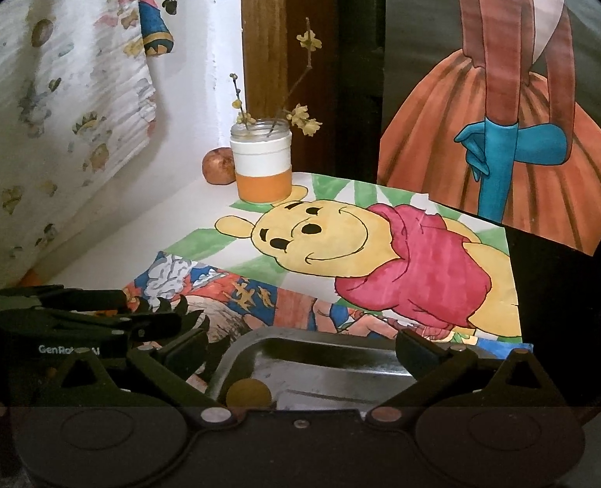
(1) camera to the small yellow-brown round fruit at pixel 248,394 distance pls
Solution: 161 mm from the camera.
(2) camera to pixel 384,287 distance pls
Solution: 263 mm from the camera.
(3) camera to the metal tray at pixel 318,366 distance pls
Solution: 194 mm from the camera.
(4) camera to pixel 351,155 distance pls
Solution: 652 mm from the camera.
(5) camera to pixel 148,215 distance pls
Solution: 392 mm from the camera.
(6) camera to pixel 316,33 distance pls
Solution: 424 mm from the camera.
